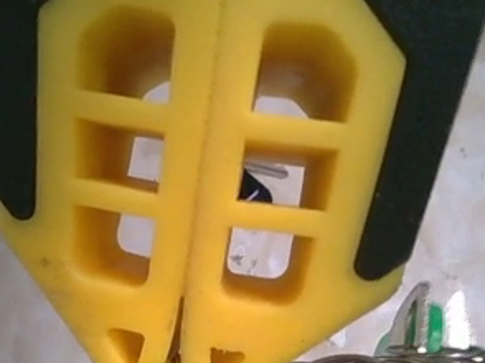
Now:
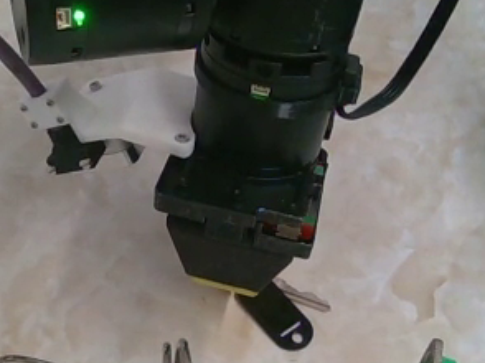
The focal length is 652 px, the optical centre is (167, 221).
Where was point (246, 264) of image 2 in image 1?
hidden
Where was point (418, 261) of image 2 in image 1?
hidden
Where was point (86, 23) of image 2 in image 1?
moved
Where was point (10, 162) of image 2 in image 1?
out of view
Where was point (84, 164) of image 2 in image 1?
out of view
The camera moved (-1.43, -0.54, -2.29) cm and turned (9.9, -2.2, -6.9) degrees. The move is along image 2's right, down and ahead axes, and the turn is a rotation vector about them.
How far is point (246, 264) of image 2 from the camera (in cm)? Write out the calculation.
Same point in image 1: hidden, so can't triangulate
Estimated depth ≈ 30.0 cm
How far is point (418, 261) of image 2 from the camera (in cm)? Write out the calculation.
Same point in image 1: hidden, so can't triangulate
Estimated depth ≈ 36.7 cm
